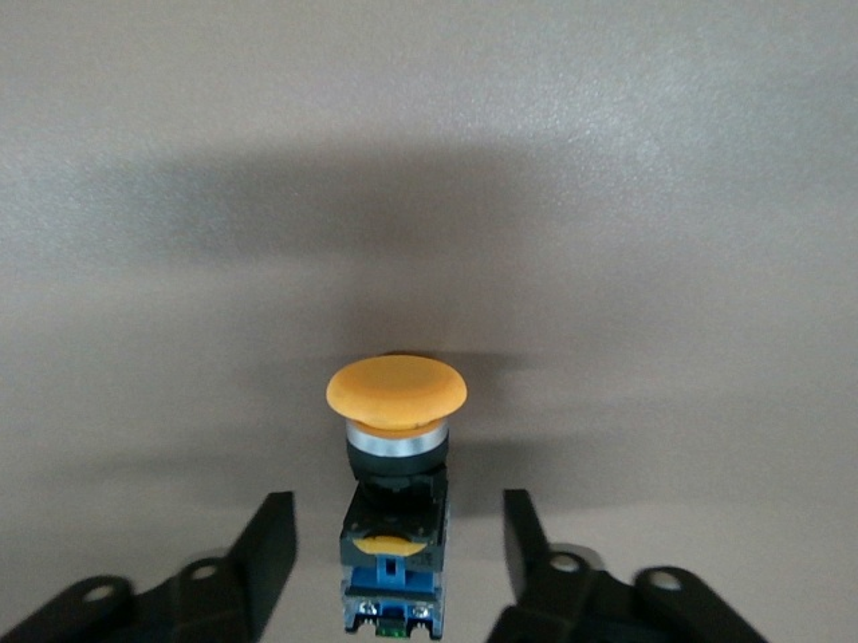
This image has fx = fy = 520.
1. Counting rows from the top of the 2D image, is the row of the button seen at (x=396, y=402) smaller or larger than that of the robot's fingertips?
Smaller
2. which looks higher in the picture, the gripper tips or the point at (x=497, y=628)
The gripper tips
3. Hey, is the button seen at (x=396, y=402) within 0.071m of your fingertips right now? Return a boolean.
True
